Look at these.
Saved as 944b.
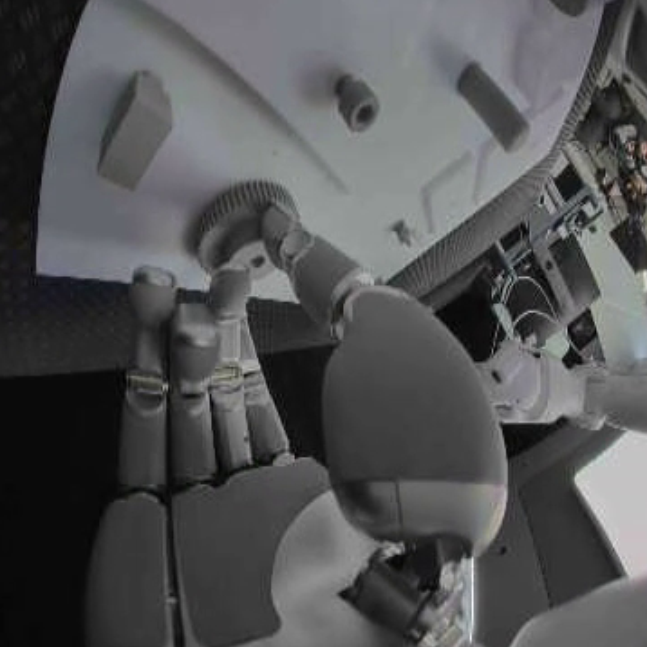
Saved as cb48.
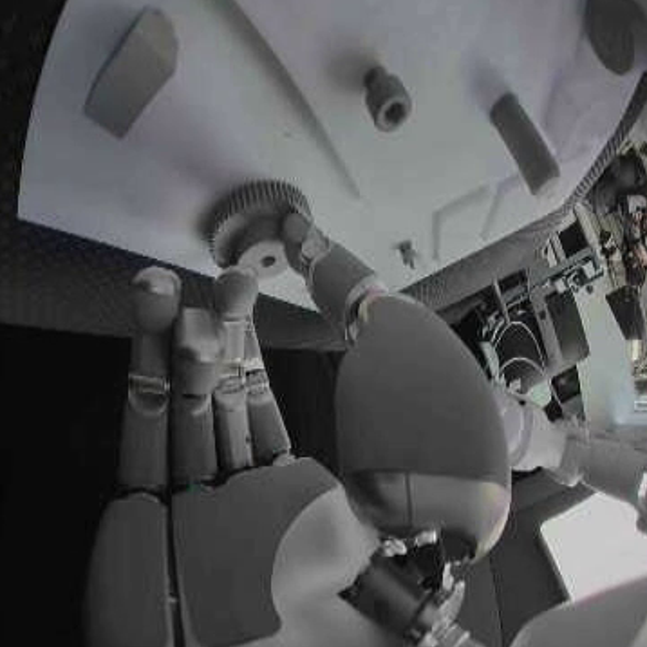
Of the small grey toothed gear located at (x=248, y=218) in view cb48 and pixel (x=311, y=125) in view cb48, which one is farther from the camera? The small grey toothed gear located at (x=248, y=218) in view cb48
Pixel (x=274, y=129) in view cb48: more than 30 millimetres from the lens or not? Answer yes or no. Yes
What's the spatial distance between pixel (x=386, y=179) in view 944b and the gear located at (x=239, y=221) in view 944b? Around 99 millimetres
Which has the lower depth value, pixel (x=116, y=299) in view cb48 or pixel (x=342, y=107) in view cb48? Pixel (x=342, y=107) in view cb48
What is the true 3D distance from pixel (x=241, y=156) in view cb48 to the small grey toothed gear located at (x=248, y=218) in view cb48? Around 27 millimetres
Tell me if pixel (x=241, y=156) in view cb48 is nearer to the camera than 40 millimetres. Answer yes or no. No
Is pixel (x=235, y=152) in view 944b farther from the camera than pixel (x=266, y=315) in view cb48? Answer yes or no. No
